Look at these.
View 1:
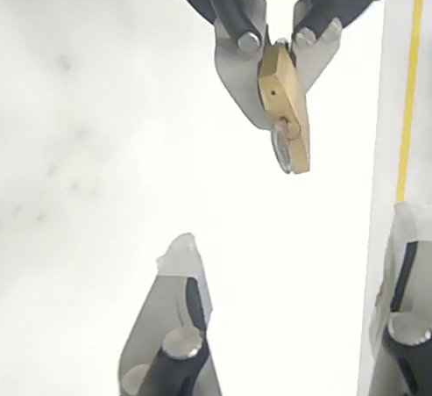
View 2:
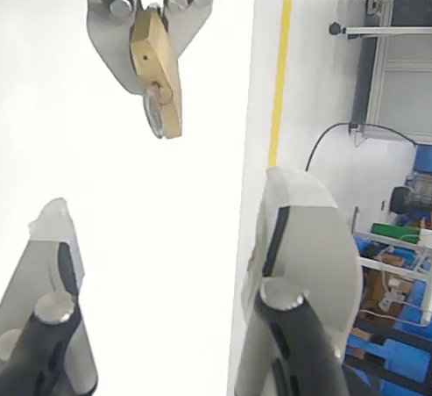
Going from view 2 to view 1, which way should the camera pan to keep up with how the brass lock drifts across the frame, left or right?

right

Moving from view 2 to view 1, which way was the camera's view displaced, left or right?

left

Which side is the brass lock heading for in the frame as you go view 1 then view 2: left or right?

left

